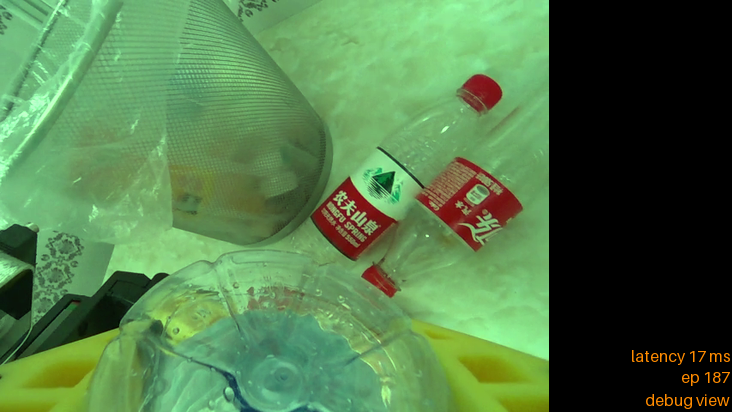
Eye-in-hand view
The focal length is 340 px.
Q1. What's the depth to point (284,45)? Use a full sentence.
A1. Measured from the camera, point (284,45) is 22.0 inches away.

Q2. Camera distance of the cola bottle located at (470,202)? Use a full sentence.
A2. The range from the camera to the cola bottle located at (470,202) is 9.4 inches.

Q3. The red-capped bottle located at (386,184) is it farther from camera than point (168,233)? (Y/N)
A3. N

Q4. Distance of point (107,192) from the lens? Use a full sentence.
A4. The estimated depth of point (107,192) from the camera is 10.1 inches.

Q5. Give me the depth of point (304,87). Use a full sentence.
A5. The image puts point (304,87) at a depth of 19.3 inches.

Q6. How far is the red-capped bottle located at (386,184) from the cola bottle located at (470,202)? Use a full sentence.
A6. distance from the red-capped bottle located at (386,184) to the cola bottle located at (470,202) is roughly 2.7 inches

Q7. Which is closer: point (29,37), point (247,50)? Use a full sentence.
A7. Of point (29,37) and point (247,50), the lower depth value goes to point (247,50).

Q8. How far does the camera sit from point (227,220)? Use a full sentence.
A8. Point (227,220) sits 14.1 inches from the camera.

